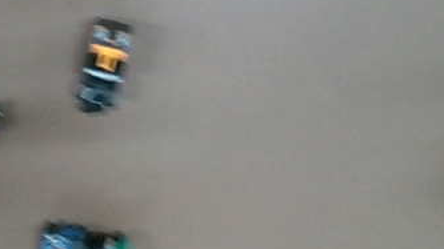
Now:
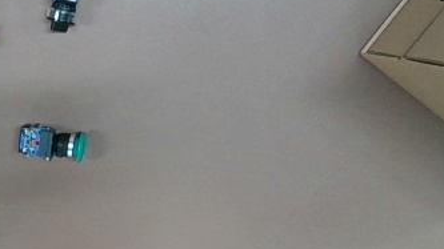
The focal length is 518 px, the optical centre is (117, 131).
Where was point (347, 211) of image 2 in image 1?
out of view
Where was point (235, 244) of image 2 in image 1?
out of view
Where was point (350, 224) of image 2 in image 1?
out of view
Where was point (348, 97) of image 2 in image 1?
out of view
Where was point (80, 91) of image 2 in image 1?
[120, 183]
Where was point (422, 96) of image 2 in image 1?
out of view
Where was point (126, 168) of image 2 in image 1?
out of view
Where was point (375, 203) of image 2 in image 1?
out of view
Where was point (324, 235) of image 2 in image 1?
out of view
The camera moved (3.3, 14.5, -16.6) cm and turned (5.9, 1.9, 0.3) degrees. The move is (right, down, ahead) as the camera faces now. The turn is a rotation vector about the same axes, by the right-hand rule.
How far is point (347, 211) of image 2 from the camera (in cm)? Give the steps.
In image 1: out of view, so can't triangulate
Depth by eye ≈ 67.1 cm
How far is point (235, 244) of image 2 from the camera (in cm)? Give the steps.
In image 1: out of view, so can't triangulate
Depth by eye ≈ 68.1 cm
